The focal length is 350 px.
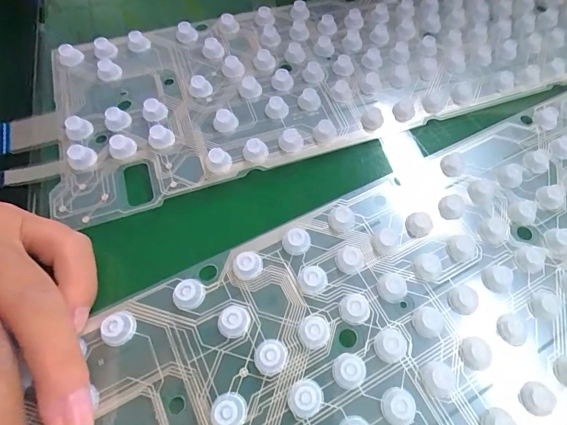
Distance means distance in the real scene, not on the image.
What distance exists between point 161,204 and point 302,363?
0.094 meters

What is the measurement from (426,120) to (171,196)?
0.137m

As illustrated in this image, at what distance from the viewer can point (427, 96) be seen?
0.614 feet

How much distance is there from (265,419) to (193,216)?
0.094 m

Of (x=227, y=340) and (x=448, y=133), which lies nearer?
(x=227, y=340)

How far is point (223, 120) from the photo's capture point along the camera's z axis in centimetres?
18.3

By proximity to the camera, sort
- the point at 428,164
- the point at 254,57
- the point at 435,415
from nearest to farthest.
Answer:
the point at 435,415 → the point at 428,164 → the point at 254,57

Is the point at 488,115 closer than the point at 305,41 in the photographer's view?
Yes

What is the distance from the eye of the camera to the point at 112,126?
0.188m

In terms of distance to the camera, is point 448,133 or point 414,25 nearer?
point 448,133

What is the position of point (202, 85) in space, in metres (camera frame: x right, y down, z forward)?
(-0.043, -0.068, 0.195)

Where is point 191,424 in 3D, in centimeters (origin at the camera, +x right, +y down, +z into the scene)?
(-3.2, 7.4, 12.4)

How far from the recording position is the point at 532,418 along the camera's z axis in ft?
0.386

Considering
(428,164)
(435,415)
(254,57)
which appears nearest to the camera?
(435,415)

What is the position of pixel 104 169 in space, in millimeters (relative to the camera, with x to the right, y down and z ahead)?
(-85, -21, 177)

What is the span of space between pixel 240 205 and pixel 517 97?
16.7 cm

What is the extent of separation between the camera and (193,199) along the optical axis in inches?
6.64

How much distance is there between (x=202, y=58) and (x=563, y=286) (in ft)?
0.714

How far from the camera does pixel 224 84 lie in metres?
0.199

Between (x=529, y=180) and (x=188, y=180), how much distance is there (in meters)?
0.167

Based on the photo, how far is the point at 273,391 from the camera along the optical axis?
4.98 inches

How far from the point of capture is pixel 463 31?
21.0cm

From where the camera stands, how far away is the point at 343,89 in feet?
0.624
